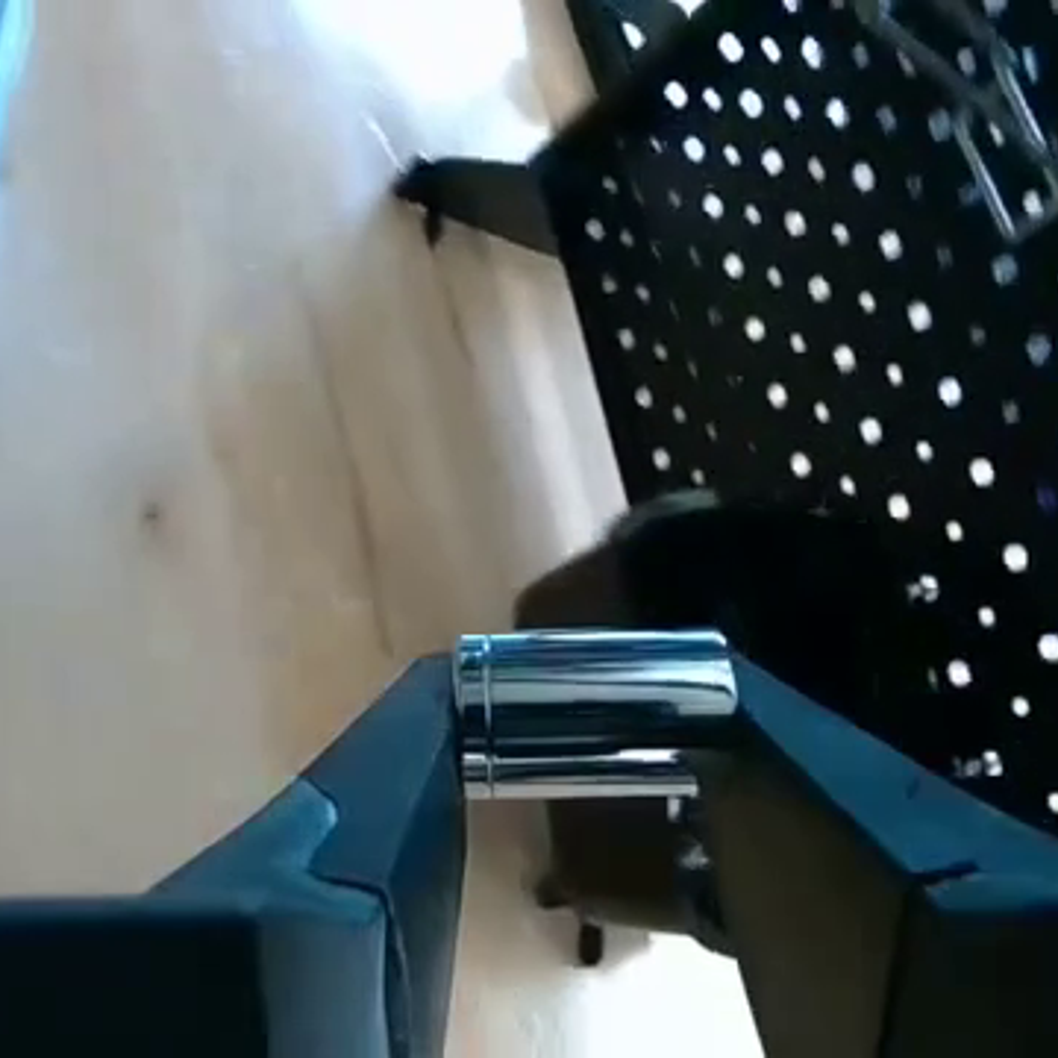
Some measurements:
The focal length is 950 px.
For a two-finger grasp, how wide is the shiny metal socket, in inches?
0.6 inches

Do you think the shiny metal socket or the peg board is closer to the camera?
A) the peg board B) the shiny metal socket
B

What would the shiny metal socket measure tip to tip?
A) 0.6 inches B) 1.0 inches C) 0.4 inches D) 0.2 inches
B

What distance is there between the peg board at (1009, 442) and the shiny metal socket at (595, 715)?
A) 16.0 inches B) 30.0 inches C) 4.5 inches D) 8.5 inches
D

